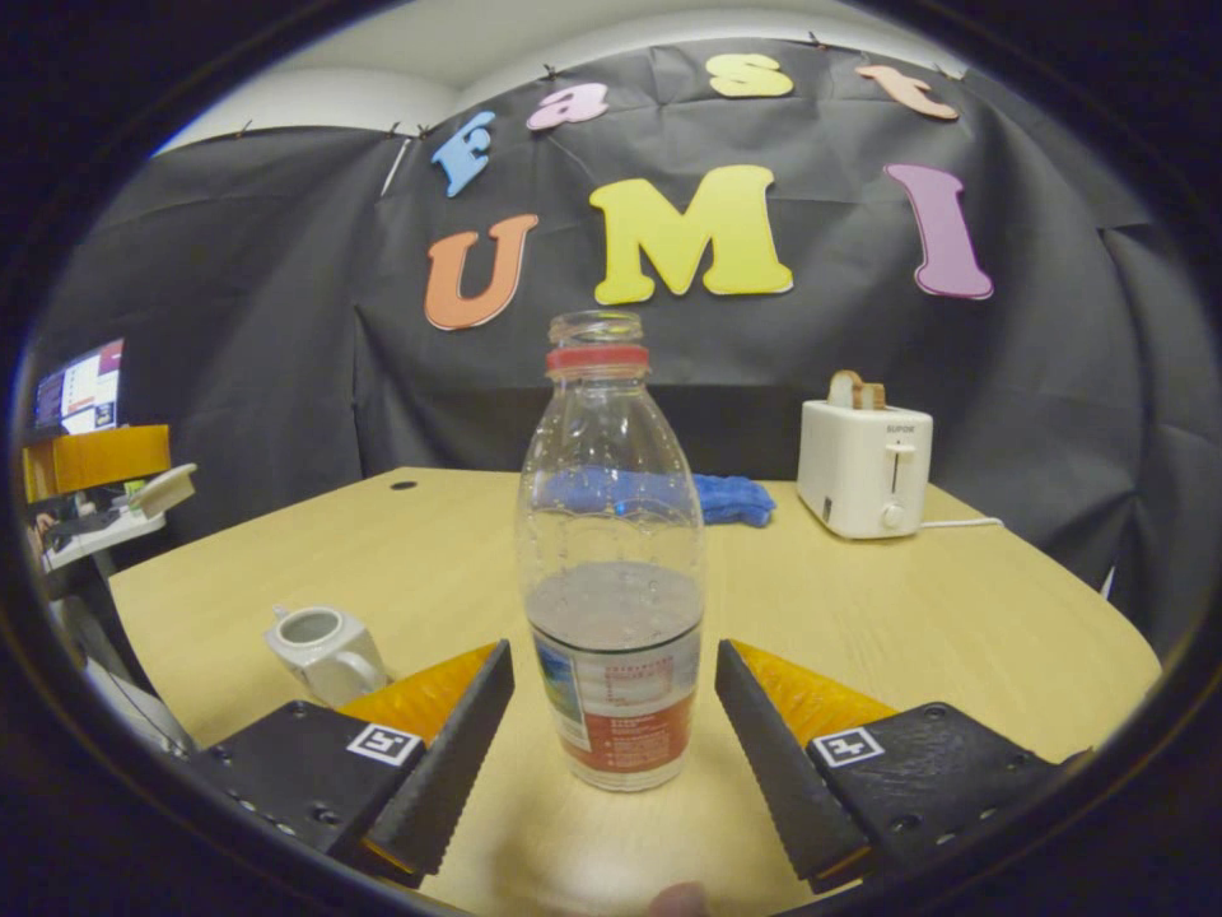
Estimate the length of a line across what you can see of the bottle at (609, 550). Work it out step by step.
Real size ≈ 5.9 cm
Endpoints: (517, 550), (704, 550)
Size in the image = 704 - 517 = 187 px
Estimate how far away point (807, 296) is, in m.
0.546
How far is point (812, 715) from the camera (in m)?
0.084
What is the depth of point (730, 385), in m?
0.633
